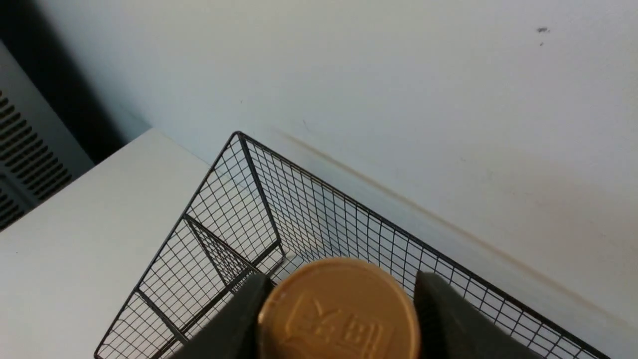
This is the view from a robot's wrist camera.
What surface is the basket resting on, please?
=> A plain white surface
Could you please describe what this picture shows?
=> A round orange-brown object with raised markings is held between dark gripper fingers above a black wire mesh basket, next to a pale wall.
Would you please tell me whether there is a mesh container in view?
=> Yes, there is a black wire mesh container in view.
Can you tell how far the grey vented panel @ column 29, row 164 is from the camera? I need it in inches.
=> 34.2
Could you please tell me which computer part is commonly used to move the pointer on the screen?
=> A mouse
